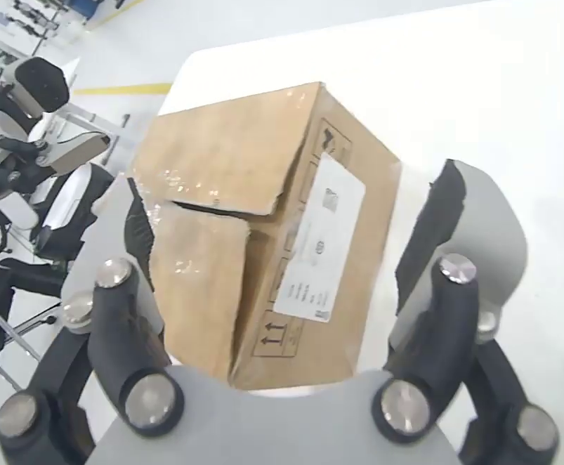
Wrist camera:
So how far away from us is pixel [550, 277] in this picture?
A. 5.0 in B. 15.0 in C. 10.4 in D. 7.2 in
C
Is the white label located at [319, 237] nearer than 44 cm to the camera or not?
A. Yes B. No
A
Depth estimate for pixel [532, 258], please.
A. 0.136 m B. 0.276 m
B
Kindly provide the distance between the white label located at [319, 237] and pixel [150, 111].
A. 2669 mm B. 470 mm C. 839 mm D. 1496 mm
A
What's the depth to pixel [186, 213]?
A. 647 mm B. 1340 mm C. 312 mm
C
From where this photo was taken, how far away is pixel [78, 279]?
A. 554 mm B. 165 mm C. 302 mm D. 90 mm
D
